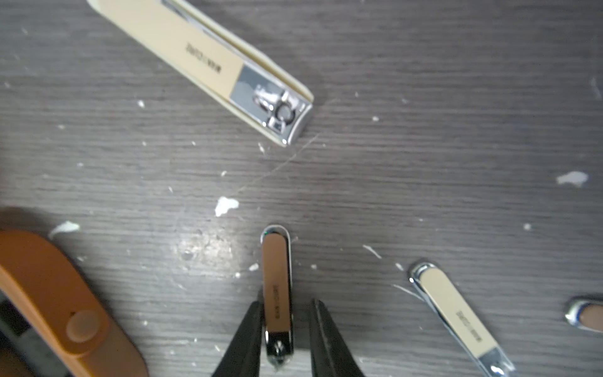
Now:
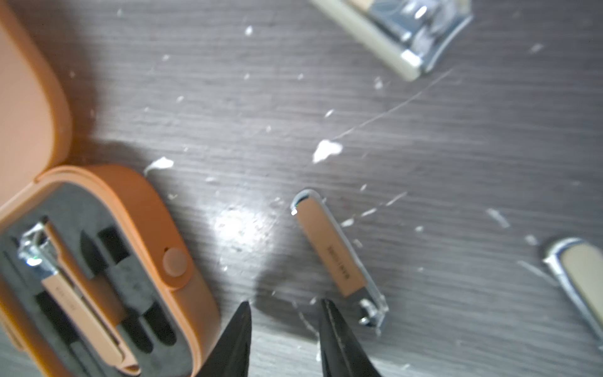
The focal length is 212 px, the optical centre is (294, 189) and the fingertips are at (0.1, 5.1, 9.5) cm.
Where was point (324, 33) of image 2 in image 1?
[209, 106]
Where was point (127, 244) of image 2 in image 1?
[23, 316]
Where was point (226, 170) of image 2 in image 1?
[134, 229]
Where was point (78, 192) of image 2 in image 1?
out of view
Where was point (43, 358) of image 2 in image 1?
out of view
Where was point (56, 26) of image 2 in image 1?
out of view
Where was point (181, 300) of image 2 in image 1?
[92, 365]
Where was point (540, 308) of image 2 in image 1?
[415, 321]
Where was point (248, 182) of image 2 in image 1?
[157, 238]
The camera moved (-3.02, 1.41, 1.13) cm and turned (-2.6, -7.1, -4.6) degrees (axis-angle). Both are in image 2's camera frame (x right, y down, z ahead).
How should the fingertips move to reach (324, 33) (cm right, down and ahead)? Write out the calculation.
Same point in image 1: (209, 106)
Lens distortion: small
Corrected for the turn = (209, 106) rotated by (2.6, 7.1, 4.6) degrees = (244, 93)
Disparity in x = 244 - 324 = -80 px
Pixels from centre = 244 - 294 = -50 px
Depth = (focal length * move right - pixels from centre * move ahead) / disparity = (212 * (-3.02) - (-50) * 1.13) / (-80) = (-640.24 - (-56.5)) / (-80) = -583.74 / (-80) = 7.3 cm
Right of the camera ~ 1.1 cm
Down from the camera ~ -5.0 cm
From the fingertips = (right, down, depth) - fingertips = (1.1, -5.0, 7.3) - (0.1, 5.1, 9.5) = (1.0, -10.1, -2.2) cm
If I closed now, would that point be between the fingertips? no
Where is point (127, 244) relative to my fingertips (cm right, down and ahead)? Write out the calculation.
Same point in image 1: (23, 316)
Lens distortion: small
Corrected for the turn = (23, 316) rotated by (2.6, 7.1, 4.6) degrees = (80, 270)
Disparity in x = 80 - 127 = -47 px
Pixels from centre = 80 - 294 = -214 px
Depth = (focal length * move right - pixels from centre * move ahead) / disparity = (212 * (-3.02) - (-214) * 1.13) / (-47) = (-640.24 - (-241.82)) / (-47) = -398.42 / (-47) = 8.5 cm
Right of the camera = (x - centre x) * depth / focal length = (127 - 294) * 8.5 / 212 = -6.7 cm
Down from the camera = (y - centre y) * depth / focal length = (244 - 189) * 8.5 / 212 = 2.2 cm
From the fingertips = (right, down, depth) - fingertips = (-6.7, 2.2, 8.5) - (0.1, 5.1, 9.5) = (-6.8, -2.9, -1.0) cm
If I closed now, would that point be between the fingertips? no
